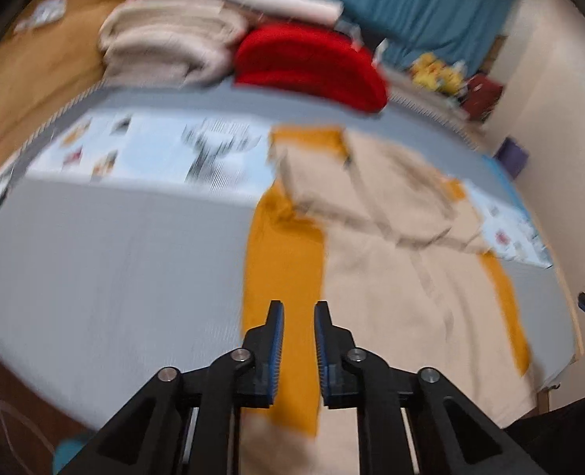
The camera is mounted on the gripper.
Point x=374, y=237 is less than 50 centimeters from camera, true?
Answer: yes
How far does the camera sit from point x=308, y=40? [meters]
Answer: about 0.571 meters
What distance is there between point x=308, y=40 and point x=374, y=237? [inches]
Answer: about 25.6 inches
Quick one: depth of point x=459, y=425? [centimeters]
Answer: about 4.5 centimeters
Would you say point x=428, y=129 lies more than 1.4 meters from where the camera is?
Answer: no
